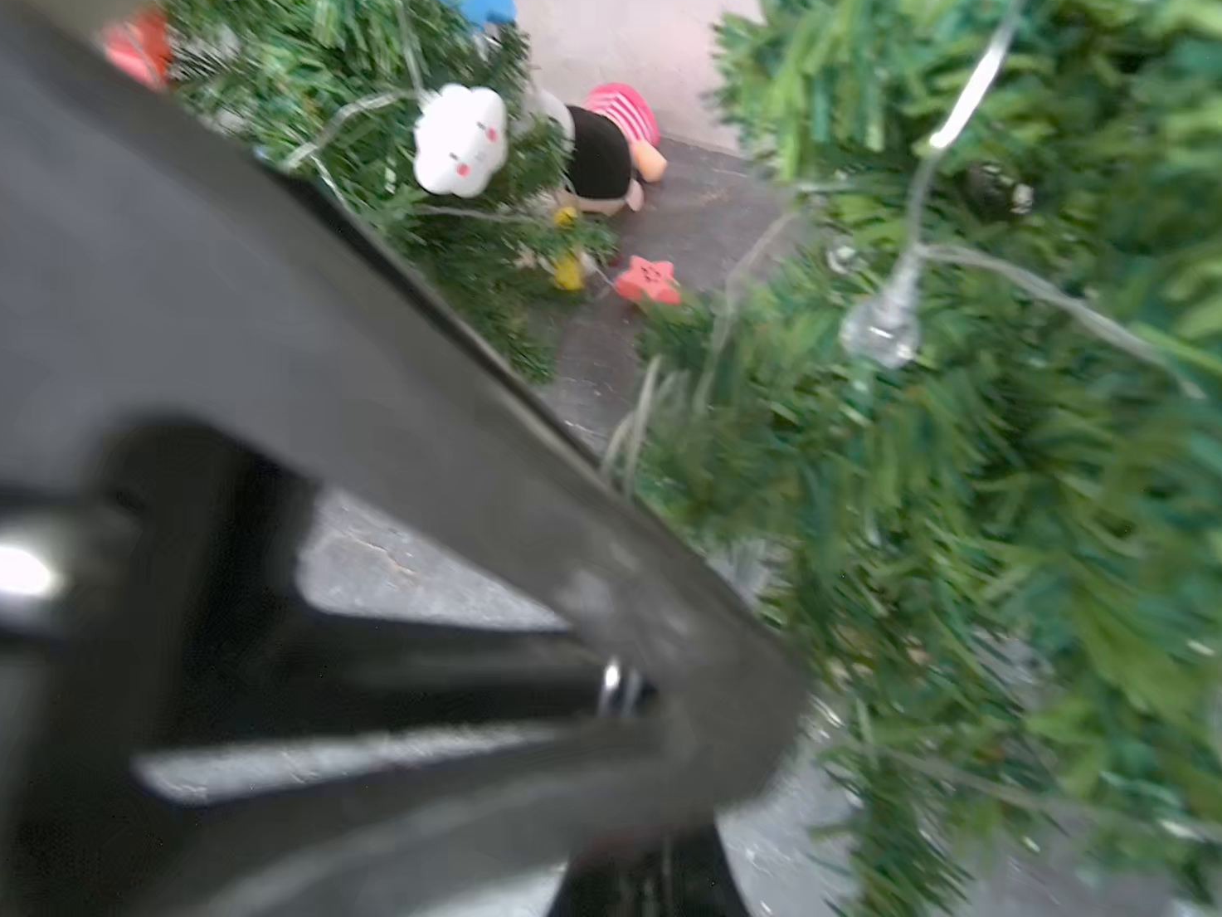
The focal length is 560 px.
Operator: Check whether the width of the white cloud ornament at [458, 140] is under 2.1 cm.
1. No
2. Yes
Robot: 1
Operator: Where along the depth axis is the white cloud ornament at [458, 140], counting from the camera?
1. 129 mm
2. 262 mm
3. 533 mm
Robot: 2
